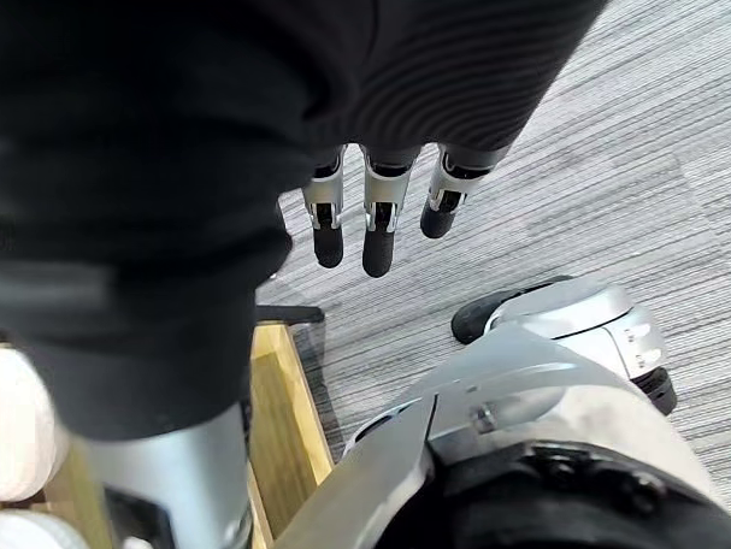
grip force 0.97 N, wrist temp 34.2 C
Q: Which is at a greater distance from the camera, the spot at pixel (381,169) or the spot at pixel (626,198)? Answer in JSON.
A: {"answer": "spot at pixel (626,198)"}
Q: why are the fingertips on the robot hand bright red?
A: They aren't red, the fingertips are black.
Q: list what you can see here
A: Black-tipped robot fingers, a silver and white robot part, a wooden piece, some pale rounded objects and a grey striped floor.
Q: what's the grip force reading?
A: 0.97 N
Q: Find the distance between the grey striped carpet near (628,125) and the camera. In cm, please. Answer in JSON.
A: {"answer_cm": 48.6}
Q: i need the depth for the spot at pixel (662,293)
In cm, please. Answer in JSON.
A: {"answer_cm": 46.1}
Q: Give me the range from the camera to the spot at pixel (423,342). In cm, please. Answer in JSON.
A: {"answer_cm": 54.2}
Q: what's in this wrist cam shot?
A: A close view from a robot's wrist, with dark and silver robot fingers at the top, a silver and white robot part at the lower right, and a wooden edge at the lower left, over a grey striped floor.
